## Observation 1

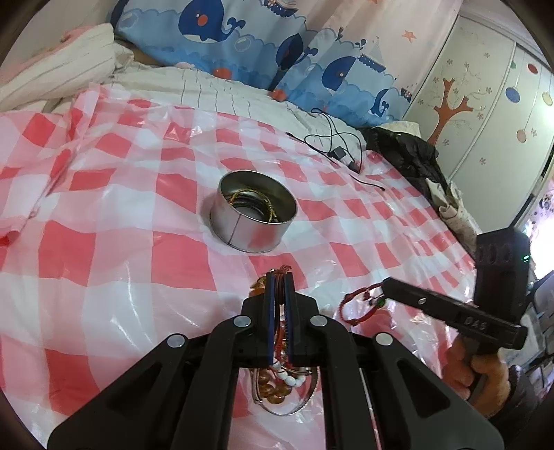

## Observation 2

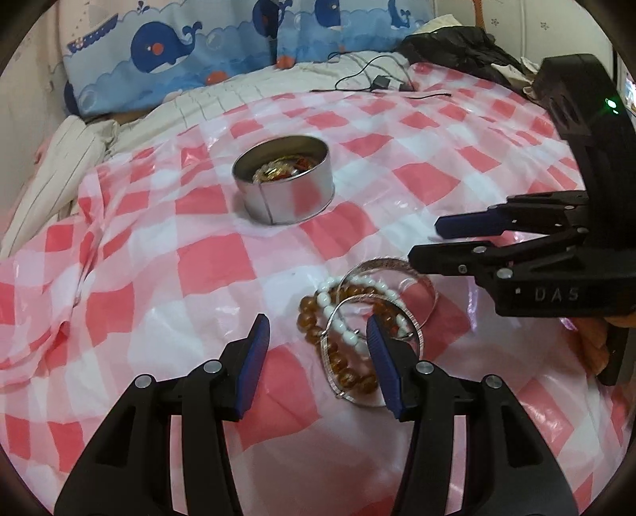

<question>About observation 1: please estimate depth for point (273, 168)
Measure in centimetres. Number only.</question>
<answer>38.8</answer>
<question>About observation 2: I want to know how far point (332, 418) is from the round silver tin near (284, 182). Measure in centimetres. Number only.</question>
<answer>17.5</answer>
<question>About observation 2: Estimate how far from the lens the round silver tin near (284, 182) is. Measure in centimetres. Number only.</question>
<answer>19.7</answer>
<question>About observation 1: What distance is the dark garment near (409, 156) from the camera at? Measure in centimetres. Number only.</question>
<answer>70.8</answer>
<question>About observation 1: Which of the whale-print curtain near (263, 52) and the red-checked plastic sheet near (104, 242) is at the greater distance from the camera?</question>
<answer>whale-print curtain</answer>
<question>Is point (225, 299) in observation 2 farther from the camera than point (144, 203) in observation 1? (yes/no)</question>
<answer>No</answer>
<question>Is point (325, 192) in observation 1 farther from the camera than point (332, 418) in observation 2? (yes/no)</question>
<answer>Yes</answer>
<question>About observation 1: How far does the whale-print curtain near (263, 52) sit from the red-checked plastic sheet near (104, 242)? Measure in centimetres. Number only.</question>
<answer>101.4</answer>
